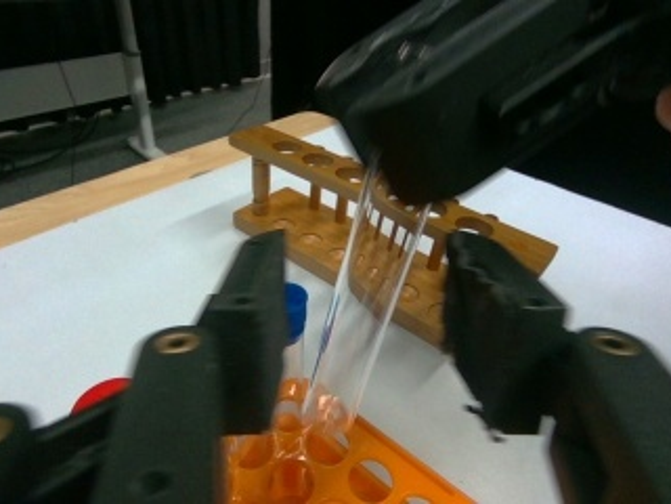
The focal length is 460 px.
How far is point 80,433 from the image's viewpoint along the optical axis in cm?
6.5

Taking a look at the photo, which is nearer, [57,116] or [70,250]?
[70,250]

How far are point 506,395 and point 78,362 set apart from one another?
0.889 ft

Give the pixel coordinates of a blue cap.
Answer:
(294, 311)

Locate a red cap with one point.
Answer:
(101, 395)

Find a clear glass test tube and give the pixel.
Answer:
[357, 305]

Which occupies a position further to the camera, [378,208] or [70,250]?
[70,250]

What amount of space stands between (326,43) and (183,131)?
3.193ft

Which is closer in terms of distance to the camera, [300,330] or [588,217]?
[300,330]

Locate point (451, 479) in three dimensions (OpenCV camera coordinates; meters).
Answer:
(0.060, 0.117, 0.233)

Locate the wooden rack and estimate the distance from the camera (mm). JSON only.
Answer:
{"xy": [384, 225], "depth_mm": 93}

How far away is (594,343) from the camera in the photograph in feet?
0.229

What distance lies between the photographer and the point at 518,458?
246 millimetres

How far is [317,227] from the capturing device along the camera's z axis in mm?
379

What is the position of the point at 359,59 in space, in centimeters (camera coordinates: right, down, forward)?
(0.5, -3.8, 9.1)

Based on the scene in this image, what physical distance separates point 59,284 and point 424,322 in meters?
0.260

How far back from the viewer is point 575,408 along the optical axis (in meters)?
0.068

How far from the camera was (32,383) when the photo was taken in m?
0.256

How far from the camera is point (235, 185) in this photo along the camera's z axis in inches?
17.96

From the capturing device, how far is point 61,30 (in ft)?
5.568

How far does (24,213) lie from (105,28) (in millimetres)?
1784
